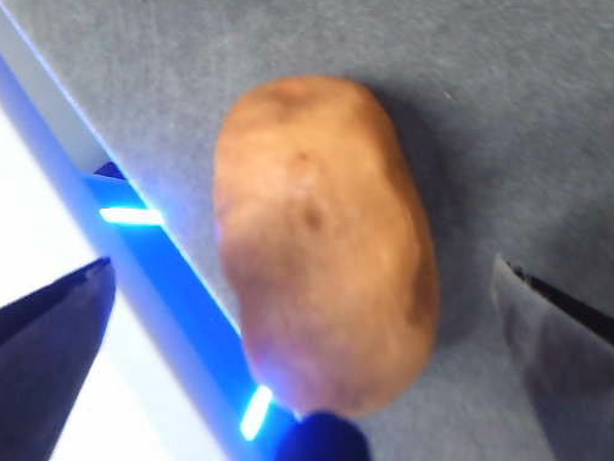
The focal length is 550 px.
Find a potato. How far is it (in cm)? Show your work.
Pixel: (328, 256)
Edge pixels: (283, 80), (366, 412)
Size in the image = √((366 - 283)² + (412 - 80)²) = 342 px
Physical size ≈ 9.3 cm
Distance from the camera = focal length · physical size / size in the image = 550 · 9.3 / 342 = 15.0 cm
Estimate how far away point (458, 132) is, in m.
0.182
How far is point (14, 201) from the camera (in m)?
0.207
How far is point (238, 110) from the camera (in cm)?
15.8
